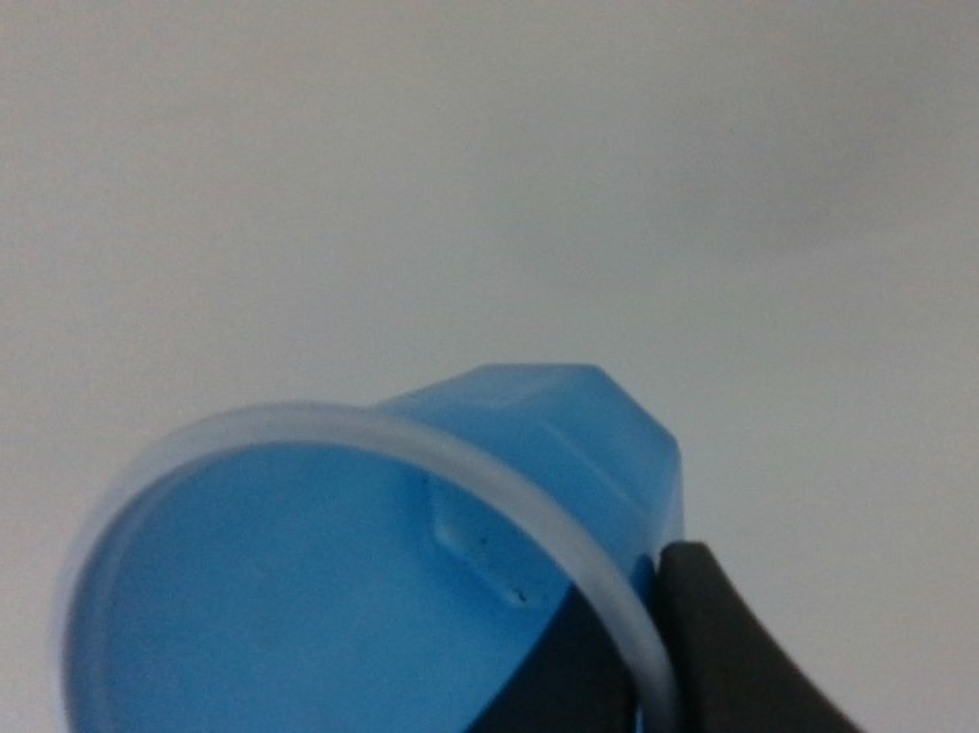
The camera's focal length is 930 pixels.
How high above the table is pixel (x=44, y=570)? Its height is 0 millimeters.
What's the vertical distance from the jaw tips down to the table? The drop is 111 millimeters.
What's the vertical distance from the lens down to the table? It's 227 millimeters up.
